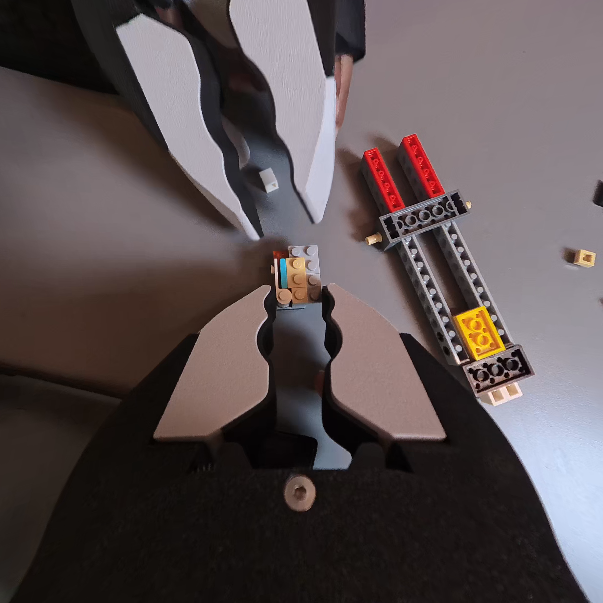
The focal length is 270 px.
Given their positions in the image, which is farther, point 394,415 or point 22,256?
point 22,256

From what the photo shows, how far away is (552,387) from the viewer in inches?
5.76

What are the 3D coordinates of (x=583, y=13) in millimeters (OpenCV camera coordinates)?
(193, -196, 187)

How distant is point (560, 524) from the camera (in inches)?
5.31

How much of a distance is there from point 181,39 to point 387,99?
132mm

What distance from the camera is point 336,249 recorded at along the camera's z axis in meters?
0.161

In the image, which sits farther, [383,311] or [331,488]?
[383,311]

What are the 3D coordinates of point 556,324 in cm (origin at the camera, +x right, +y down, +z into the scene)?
(14.5, 1.3, 15.2)

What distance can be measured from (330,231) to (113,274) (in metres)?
0.132

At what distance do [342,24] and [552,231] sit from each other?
0.159 m

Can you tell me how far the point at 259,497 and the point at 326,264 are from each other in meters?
0.127

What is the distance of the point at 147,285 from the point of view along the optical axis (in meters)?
0.158

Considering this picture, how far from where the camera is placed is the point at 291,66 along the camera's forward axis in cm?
9.8

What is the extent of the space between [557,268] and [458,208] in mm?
70

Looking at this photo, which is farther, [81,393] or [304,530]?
[81,393]

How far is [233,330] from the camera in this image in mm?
96

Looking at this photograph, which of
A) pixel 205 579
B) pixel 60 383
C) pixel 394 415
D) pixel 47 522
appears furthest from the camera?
pixel 60 383

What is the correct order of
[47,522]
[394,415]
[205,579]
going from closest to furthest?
[205,579], [394,415], [47,522]

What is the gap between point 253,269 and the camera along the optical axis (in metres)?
0.160

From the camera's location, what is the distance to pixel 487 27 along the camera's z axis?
0.609ft

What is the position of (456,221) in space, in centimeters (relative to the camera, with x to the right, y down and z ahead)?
(9.4, -4.8, 16.3)

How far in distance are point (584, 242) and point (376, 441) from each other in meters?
0.191

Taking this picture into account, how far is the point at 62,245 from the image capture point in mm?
163
